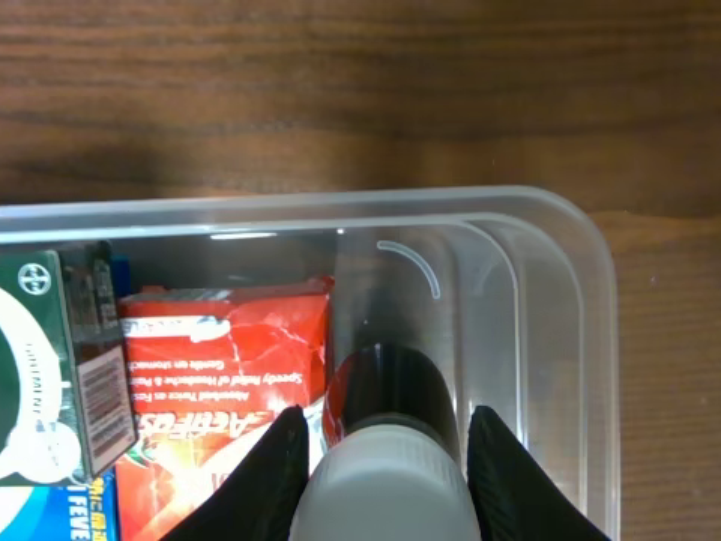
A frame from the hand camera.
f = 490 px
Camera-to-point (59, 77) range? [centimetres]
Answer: 18.0 centimeters
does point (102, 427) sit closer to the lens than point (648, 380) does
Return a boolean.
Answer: True
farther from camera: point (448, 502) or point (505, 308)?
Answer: Point (505, 308)
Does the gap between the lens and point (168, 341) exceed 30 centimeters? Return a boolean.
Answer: False
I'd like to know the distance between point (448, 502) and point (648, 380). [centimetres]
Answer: 16.2 centimeters
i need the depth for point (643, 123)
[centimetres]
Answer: 18.0 centimeters
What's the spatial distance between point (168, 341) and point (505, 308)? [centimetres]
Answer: 12.1 centimeters
